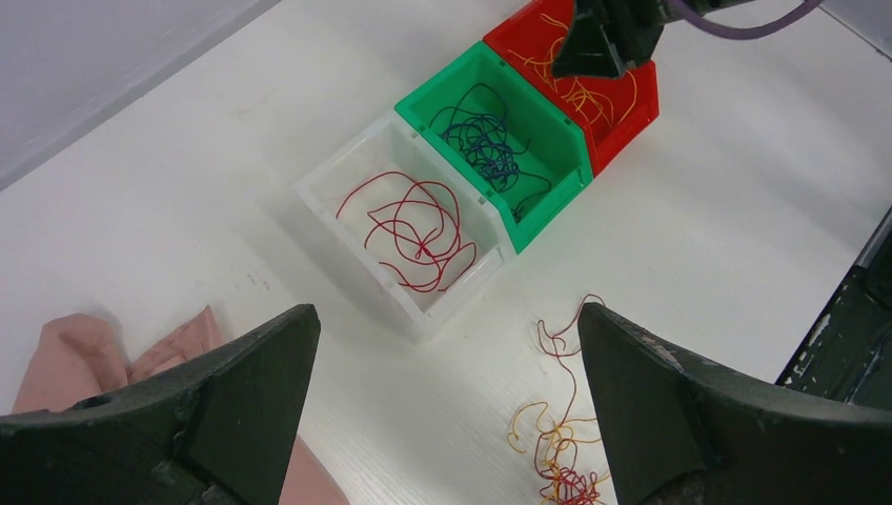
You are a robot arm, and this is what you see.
1. Which way across the photo must the pink garment at (79, 370) be dragged so that it reaches the green tray at (555, 158)? Answer right or left.
right
2. Is 49 centimetres of forward travel too little to carry the fingertips to the point where they line up with the green tray at (555, 158)? True or false?
false
3. Which direction on screen, down or up, brings the pink garment at (79, 370) to the green tray at (555, 158)?
up
